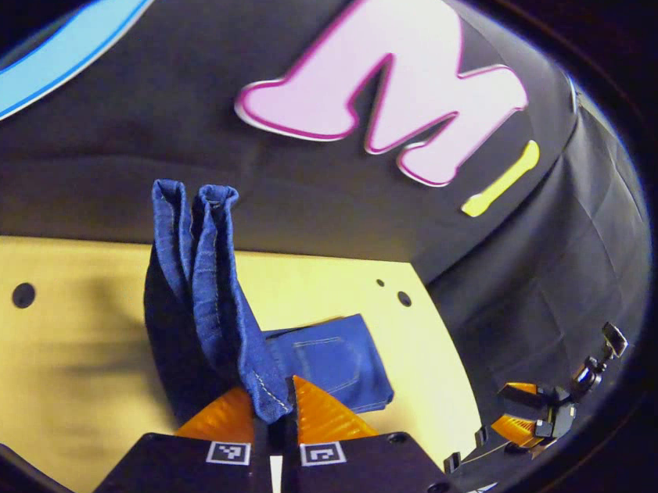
How far apart, point to point, are the jeans at (204, 291) and the surface at (281, 342)? 0.315 m
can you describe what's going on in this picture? a gripper with orange fingers is holding up a piece of dark blue fabric over a light tan tabletop, with another folded blue piece lying nearby. behind the table there's a black backdrop with big colorful cutout shapes on it, and a second orange-fingered gripper is off to the right.
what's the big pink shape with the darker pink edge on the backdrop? it's a large cutout letter that looks like an m.
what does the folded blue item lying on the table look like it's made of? blue denim
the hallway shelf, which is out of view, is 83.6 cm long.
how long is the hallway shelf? the hallway shelf is 83.6 cm long.
